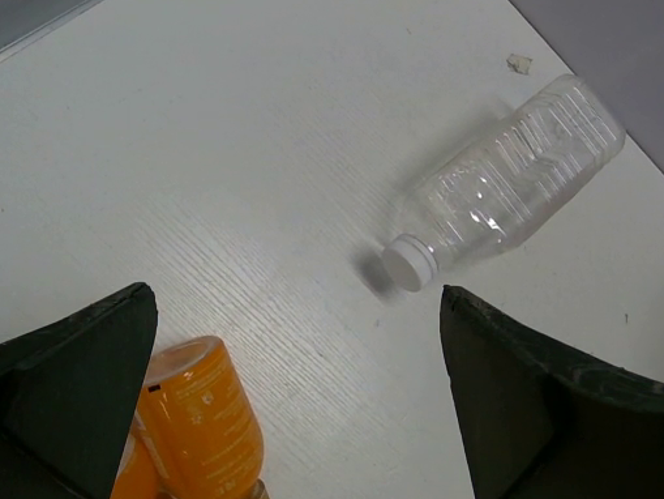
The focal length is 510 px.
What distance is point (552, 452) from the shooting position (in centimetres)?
7.9

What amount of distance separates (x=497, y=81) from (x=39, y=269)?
0.427 meters

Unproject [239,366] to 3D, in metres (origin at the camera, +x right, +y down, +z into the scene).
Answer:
(-0.064, 0.080, 0.353)

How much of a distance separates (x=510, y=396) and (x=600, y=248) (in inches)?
18.09

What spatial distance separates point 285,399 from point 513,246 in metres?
0.195

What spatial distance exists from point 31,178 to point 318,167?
0.205 m

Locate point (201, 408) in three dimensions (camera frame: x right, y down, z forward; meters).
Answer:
(-0.070, 0.085, 0.274)

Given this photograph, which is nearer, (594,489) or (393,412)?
(594,489)

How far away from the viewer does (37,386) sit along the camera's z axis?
8.7 centimetres

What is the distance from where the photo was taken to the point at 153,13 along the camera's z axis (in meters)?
0.386

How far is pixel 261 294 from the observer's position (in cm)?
37.0

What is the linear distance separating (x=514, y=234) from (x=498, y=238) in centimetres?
1.2

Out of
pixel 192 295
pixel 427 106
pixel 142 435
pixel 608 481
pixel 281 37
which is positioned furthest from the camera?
pixel 427 106

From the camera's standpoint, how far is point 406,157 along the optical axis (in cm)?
44.0

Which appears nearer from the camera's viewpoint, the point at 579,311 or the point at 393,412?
the point at 393,412

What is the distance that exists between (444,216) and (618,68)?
0.293 meters

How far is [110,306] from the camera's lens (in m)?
0.121

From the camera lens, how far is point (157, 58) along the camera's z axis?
1.245 ft

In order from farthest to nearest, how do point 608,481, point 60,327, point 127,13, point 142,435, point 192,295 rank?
point 127,13
point 192,295
point 142,435
point 60,327
point 608,481

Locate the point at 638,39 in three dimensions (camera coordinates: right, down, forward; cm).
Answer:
(28.5, -19.5, 47.7)

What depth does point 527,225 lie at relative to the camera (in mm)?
372

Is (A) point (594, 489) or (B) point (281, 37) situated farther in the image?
(B) point (281, 37)

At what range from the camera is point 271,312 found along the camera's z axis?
0.370 metres
